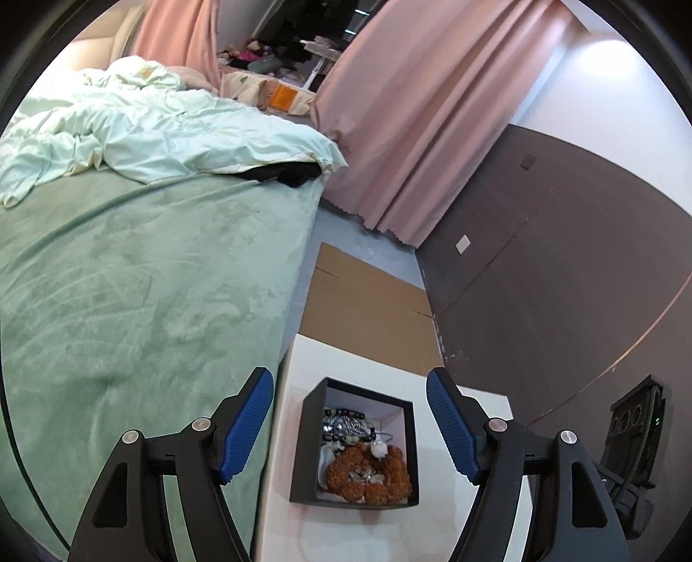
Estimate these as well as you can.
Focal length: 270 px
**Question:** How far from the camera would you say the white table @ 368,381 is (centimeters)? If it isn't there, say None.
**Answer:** ~33.5 centimeters

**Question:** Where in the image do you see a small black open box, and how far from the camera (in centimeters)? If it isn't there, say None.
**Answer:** 303,445, 21.6 centimeters

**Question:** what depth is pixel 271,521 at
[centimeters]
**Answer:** ~16.6 centimeters

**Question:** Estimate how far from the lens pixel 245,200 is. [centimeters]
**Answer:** ~48.7 centimeters

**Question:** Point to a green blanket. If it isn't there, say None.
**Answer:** 130,303

